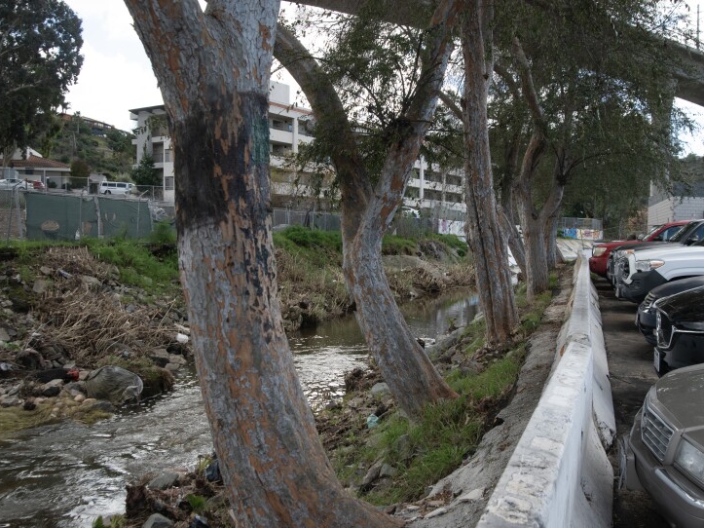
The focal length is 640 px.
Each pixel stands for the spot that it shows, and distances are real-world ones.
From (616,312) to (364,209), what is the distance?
8525 millimetres

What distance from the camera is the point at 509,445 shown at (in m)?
4.71

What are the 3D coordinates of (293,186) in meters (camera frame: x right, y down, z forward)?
(-0.80, -1.07, 8.89)

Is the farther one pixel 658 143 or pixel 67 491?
pixel 658 143

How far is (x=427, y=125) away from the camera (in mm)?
7466

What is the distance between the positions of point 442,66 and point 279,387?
542 cm

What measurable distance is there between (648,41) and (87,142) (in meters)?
79.7

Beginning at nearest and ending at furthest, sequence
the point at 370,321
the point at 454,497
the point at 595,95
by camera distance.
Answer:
the point at 454,497 → the point at 370,321 → the point at 595,95

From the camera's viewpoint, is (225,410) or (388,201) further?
(388,201)

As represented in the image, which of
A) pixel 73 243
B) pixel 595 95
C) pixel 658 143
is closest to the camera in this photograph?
pixel 595 95

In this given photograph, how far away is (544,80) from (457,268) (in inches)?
855

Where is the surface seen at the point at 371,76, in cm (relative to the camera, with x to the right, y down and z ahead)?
(25, -236, 811)

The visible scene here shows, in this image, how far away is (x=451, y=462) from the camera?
548 centimetres

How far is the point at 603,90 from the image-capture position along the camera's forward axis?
11.8m

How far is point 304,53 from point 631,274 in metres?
7.15

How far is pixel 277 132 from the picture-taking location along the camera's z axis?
48.8 metres

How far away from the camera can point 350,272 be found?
712cm

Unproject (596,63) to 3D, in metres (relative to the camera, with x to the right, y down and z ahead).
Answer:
(4.11, -3.36, 10.71)

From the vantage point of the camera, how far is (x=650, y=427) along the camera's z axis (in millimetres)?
3988

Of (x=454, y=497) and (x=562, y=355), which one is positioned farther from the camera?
(x=562, y=355)

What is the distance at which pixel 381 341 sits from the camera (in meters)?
6.98

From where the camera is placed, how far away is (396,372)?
699 centimetres

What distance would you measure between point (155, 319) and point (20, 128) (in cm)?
3076
